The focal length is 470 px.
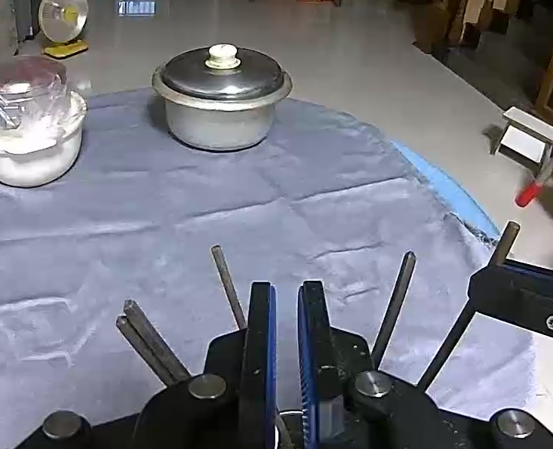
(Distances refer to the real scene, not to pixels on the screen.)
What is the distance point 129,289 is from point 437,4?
3.374 meters

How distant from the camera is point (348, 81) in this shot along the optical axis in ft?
8.263

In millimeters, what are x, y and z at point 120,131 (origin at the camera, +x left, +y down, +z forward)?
(258, -149, 722)

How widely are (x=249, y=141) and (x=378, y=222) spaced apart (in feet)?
0.785

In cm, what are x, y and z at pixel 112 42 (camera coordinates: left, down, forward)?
(105.0, -113.7, 265.6)

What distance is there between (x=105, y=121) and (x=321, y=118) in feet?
1.281

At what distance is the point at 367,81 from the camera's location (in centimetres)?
257.3

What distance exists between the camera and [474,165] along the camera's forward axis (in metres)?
1.961

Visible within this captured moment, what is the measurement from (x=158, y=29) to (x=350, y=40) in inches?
54.26

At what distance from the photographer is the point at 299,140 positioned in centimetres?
76.7

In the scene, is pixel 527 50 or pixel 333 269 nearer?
pixel 333 269

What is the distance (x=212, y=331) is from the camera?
0.458 m

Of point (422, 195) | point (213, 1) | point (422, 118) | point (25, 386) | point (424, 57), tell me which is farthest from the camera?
point (213, 1)

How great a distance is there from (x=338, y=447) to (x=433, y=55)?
352.9 cm

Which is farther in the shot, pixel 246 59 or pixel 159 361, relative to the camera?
pixel 246 59

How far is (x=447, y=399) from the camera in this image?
0.419m

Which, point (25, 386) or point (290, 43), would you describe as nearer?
point (25, 386)

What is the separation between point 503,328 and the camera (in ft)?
1.619

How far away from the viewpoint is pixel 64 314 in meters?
0.443

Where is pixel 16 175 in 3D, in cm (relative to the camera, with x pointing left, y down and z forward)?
(35.3, -5.9, 55.6)

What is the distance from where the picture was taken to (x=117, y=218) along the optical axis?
565 mm

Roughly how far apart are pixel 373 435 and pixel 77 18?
9.268 feet

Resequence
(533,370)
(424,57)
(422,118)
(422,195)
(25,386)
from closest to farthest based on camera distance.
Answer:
(25,386)
(533,370)
(422,195)
(422,118)
(424,57)
